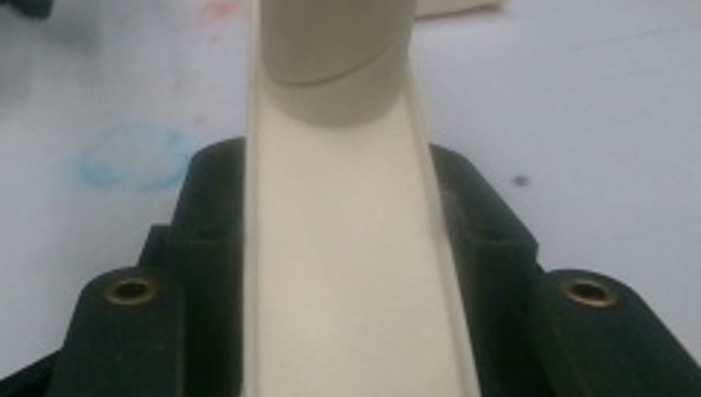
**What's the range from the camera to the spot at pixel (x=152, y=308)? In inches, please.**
approx. 2.6 inches

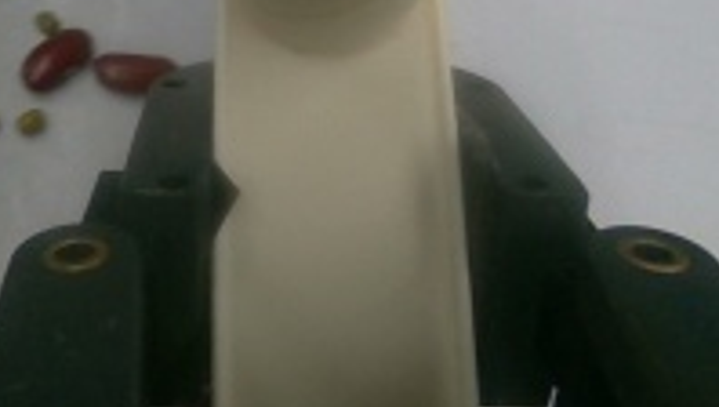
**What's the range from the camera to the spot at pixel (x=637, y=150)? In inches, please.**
approx. 8.1 inches

